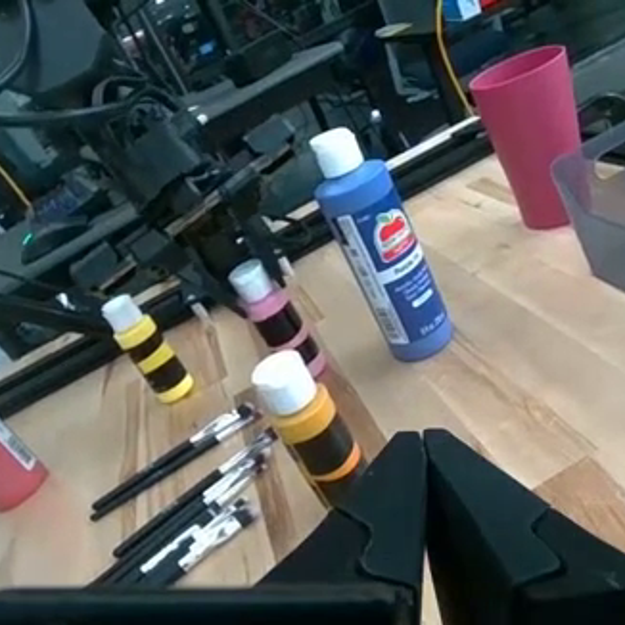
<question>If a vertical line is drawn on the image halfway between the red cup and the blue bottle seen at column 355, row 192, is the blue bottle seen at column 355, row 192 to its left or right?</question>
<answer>left</answer>
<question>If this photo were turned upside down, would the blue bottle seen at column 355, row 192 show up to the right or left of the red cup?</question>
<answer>right</answer>
